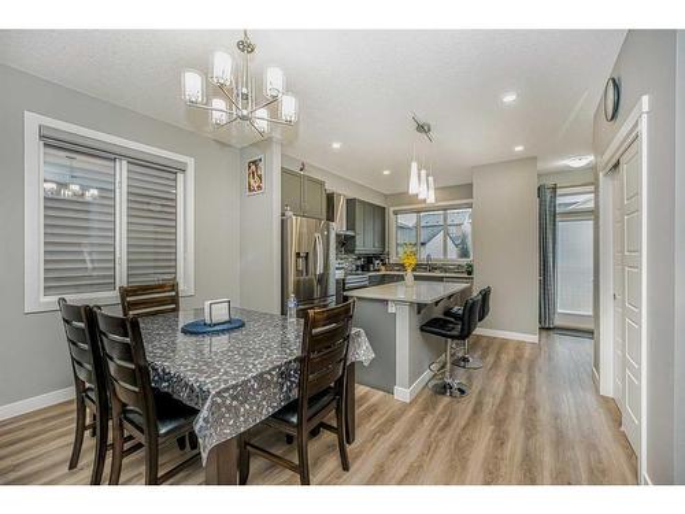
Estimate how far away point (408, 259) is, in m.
3.400
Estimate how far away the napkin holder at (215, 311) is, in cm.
192.7
